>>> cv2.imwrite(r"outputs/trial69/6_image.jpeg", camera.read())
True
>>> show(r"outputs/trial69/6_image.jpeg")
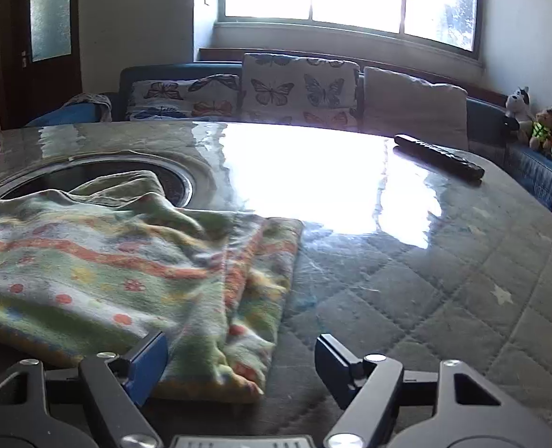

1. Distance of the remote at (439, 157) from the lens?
50cm.
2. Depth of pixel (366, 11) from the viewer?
235cm.
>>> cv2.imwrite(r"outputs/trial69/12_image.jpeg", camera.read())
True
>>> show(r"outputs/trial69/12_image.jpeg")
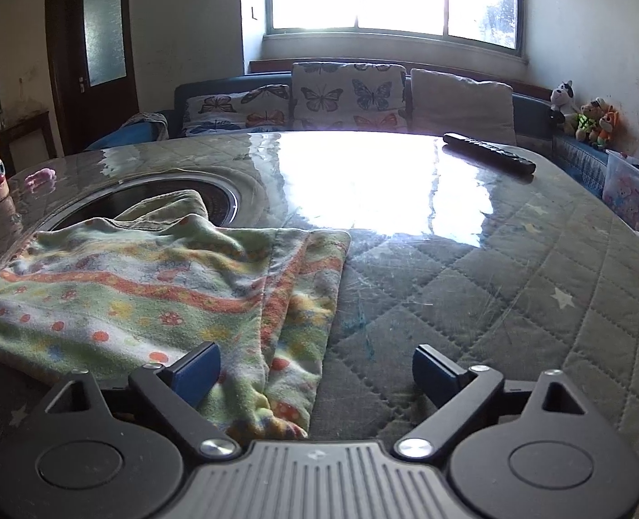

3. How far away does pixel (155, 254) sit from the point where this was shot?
22cm.
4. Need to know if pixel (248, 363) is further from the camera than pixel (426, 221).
No.
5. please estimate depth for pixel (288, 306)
18cm.
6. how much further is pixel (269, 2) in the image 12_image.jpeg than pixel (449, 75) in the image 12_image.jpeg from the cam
53cm.
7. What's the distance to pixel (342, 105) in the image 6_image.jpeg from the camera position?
173cm.
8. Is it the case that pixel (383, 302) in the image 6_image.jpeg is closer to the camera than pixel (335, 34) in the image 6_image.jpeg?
Yes.
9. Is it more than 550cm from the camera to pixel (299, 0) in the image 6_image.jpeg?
No.
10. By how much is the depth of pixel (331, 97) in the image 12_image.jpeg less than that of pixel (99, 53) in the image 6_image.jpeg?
25cm.
